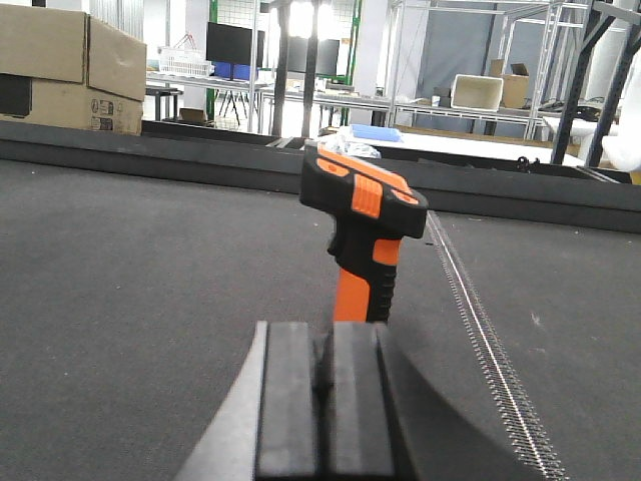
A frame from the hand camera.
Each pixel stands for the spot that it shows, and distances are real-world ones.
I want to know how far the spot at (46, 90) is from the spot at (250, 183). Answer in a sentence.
That's roughly 17.4 in.
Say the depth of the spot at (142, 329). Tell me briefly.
17.8 in, roughly.
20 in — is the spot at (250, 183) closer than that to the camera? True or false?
false
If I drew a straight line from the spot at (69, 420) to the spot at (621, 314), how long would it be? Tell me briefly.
22.7 in
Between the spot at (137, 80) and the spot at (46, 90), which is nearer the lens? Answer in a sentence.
I'd say the spot at (46, 90).
